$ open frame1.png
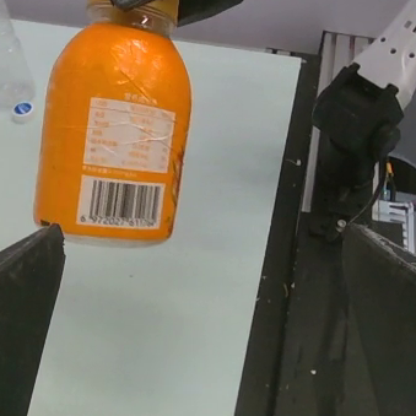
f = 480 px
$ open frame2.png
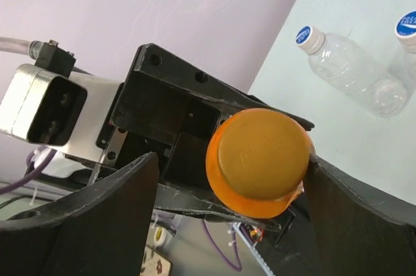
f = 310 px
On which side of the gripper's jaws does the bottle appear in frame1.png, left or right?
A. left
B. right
A
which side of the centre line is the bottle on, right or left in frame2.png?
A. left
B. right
B
